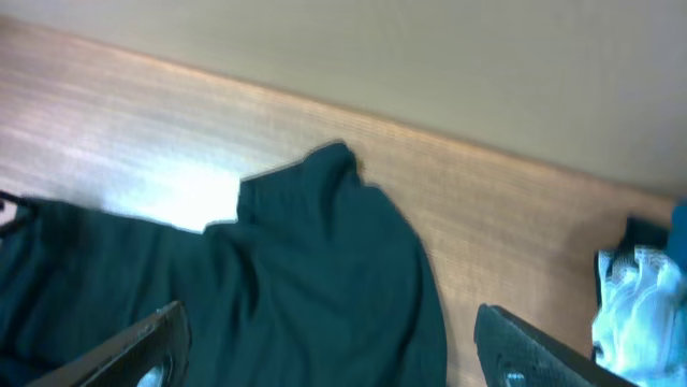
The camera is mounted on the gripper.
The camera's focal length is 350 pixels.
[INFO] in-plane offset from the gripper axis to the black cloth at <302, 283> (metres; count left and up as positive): [0.04, -0.16]
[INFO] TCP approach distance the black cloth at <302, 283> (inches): 8
